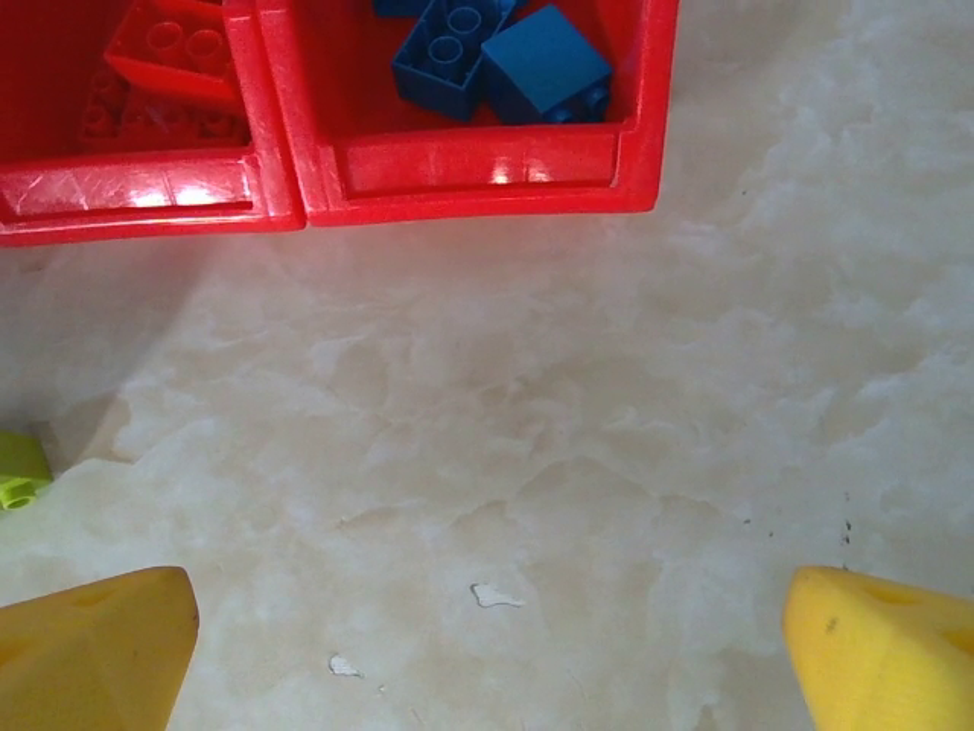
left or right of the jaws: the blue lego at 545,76 right
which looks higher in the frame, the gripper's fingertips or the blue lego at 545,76 the blue lego at 545,76
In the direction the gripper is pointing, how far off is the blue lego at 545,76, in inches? 6.6 inches
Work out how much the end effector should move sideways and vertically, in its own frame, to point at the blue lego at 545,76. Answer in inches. right: 0.8 inches, then up: 2.9 inches
